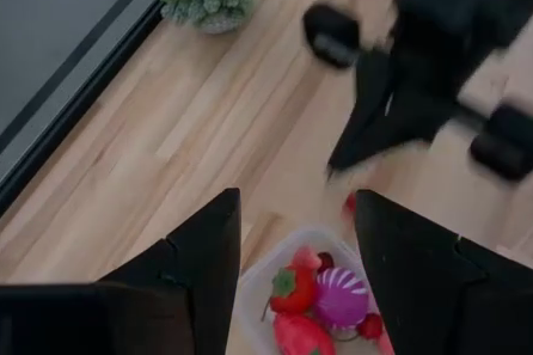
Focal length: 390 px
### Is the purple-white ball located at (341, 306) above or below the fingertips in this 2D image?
below

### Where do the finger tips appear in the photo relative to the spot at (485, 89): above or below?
below

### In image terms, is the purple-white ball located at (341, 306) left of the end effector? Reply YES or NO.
NO

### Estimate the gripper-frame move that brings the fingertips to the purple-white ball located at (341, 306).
right: 5.9 cm / down: 20.0 cm / forward: 17.8 cm

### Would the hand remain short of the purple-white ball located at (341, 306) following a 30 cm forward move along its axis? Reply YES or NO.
NO

